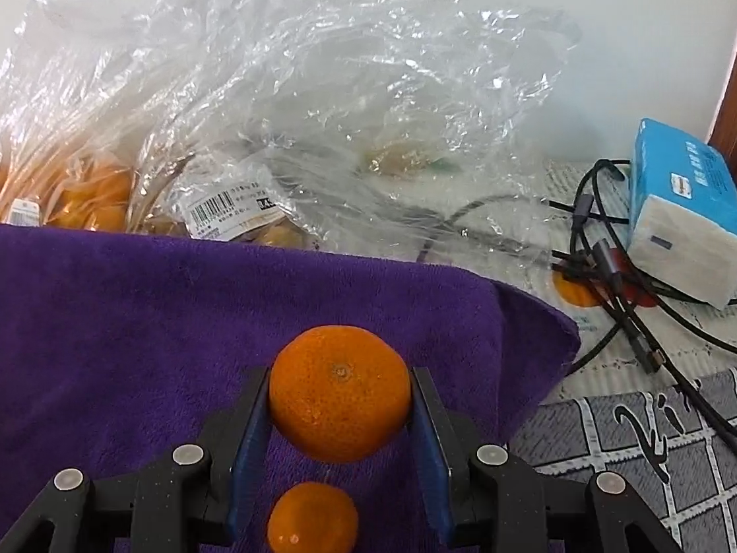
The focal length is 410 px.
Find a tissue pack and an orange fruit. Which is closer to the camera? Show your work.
Tissue pack: at (674, 231), depth ~ 18.1 cm
Orange fruit: at (340, 392), depth ~ 9.6 cm
Comparison: 9.6 < 18.1
Answer: orange fruit
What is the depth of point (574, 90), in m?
0.27
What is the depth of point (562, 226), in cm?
24.1
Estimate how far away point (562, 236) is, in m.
0.24
